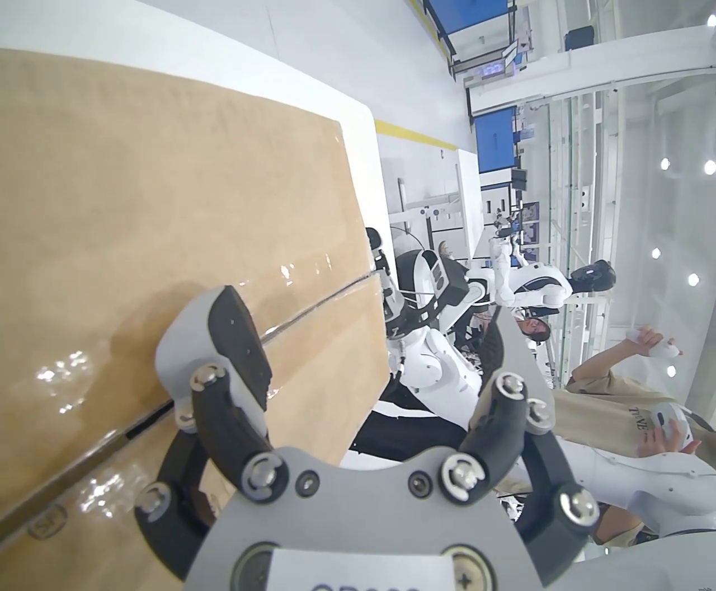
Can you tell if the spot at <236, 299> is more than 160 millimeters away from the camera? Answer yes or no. No
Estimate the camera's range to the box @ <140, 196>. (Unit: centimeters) Close to 9 centimeters.
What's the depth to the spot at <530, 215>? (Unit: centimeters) Approximately 589 centimeters.
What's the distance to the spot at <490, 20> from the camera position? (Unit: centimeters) The spot at <490, 20> sits about 350 centimeters away.
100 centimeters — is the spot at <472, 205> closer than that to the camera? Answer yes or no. No
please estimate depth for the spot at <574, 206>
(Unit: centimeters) It's about 549 centimeters away.
